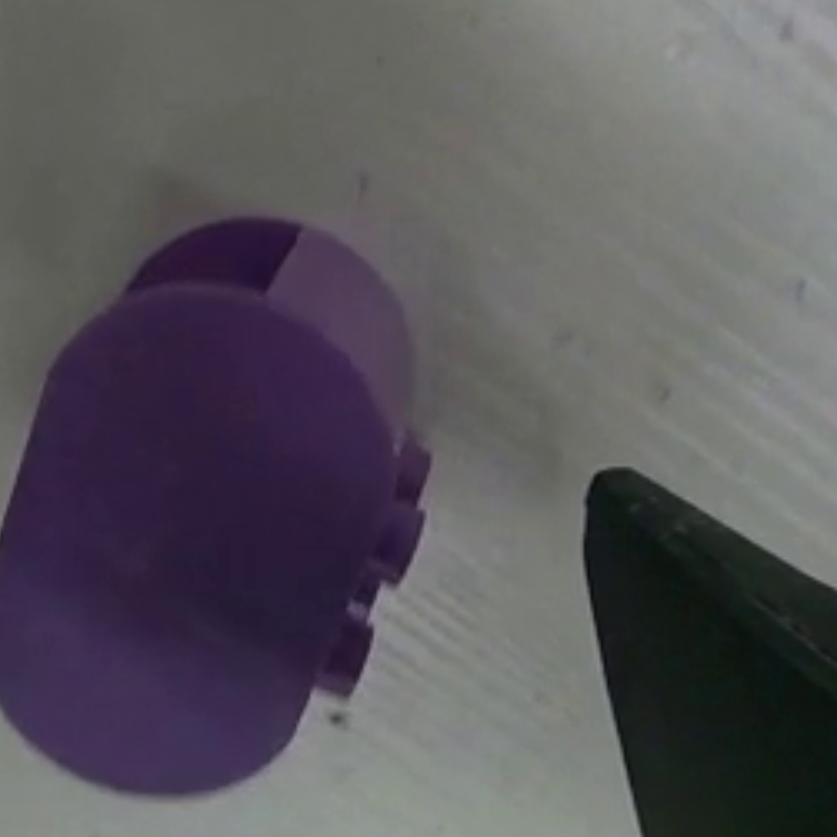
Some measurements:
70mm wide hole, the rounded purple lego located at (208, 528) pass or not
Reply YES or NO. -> YES.
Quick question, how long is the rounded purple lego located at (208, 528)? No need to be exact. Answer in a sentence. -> I'd put the rounded purple lego located at (208, 528) at 67mm.
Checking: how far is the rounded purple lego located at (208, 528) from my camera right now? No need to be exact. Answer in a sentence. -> That's 136mm.
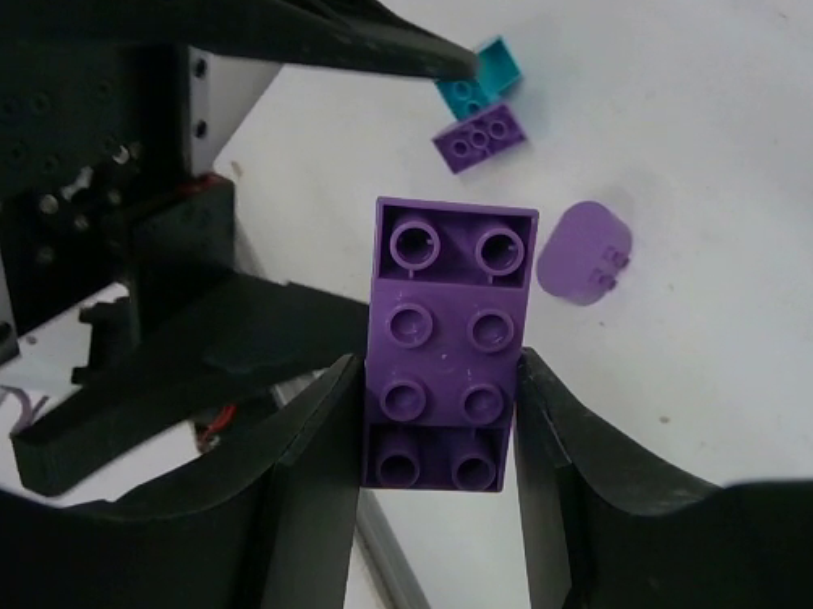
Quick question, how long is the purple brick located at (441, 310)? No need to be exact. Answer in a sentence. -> I'd put the purple brick located at (441, 310) at 60mm.
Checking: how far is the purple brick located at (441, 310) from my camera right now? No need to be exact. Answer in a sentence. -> That's 127mm.
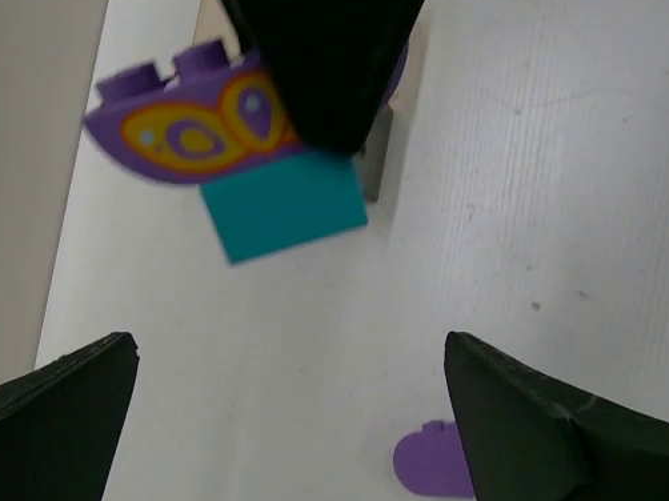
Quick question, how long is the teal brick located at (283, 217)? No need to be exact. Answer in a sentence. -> I'd put the teal brick located at (283, 217) at 32mm.
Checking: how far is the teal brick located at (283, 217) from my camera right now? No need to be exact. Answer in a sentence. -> That's 111mm.
